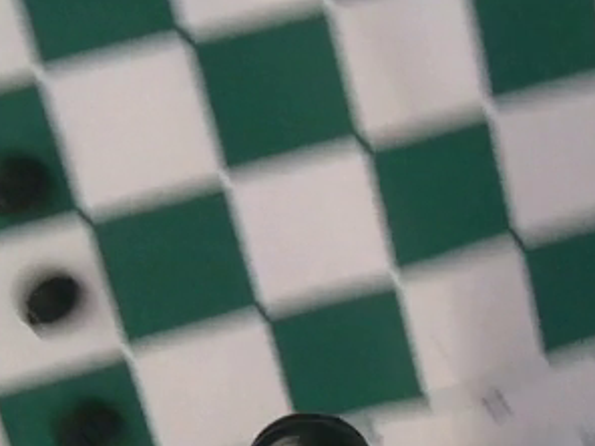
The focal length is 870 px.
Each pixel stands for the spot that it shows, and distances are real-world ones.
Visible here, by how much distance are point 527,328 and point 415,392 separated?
3.7 cm

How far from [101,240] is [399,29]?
0.094 m

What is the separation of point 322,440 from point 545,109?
146mm

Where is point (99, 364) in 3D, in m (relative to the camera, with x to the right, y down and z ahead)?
(-0.052, 0.037, 0.227)

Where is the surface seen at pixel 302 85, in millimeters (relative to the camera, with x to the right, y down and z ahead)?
(1, -35, 225)

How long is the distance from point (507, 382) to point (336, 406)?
1.97 inches

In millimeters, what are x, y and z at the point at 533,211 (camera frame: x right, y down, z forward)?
(66, -3, 239)

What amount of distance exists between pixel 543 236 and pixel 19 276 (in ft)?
0.465

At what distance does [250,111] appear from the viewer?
22.4cm

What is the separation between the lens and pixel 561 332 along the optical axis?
9.66 inches

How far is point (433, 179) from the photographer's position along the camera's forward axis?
234 millimetres

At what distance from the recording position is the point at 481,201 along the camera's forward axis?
23.6cm

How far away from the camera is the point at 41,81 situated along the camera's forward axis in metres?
0.215

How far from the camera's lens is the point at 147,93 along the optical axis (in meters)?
0.219

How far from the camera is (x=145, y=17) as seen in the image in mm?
217

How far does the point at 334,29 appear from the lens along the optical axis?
0.224 m

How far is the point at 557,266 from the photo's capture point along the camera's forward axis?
24.2 cm

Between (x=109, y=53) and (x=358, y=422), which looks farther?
(x=358, y=422)
